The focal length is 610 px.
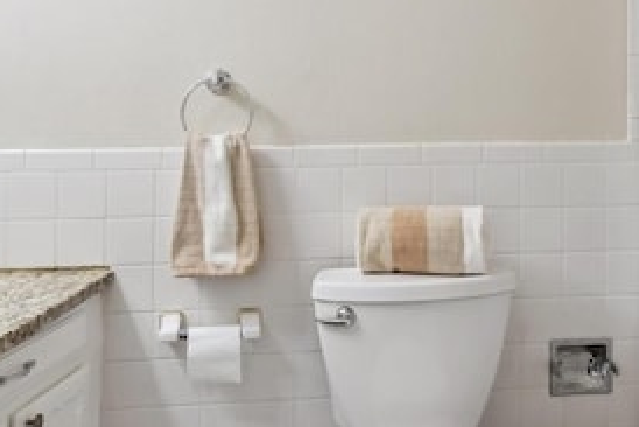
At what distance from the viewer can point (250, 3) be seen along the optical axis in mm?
1491

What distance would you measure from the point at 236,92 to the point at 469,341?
813mm

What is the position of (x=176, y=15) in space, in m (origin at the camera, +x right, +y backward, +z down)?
(-0.36, -1.48, -0.50)

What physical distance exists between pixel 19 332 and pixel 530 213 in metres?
1.20

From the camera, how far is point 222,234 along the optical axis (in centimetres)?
146

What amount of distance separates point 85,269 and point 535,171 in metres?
1.16

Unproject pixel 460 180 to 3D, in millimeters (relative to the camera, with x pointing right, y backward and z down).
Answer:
(360, -1563, -90)

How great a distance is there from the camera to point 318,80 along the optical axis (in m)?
1.52

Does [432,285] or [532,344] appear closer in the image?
[432,285]

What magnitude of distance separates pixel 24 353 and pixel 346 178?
2.65 feet

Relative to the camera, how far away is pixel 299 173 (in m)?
1.53

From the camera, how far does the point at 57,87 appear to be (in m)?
1.48

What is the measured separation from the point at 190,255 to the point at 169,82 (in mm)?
432

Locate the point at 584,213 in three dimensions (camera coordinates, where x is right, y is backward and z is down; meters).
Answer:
(0.69, -1.60, -0.01)

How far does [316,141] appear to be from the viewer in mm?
1537

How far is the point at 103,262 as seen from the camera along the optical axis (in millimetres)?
1512

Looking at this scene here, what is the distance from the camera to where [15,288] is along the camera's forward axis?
135 centimetres

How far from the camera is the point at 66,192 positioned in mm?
1486

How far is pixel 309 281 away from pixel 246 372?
274 mm
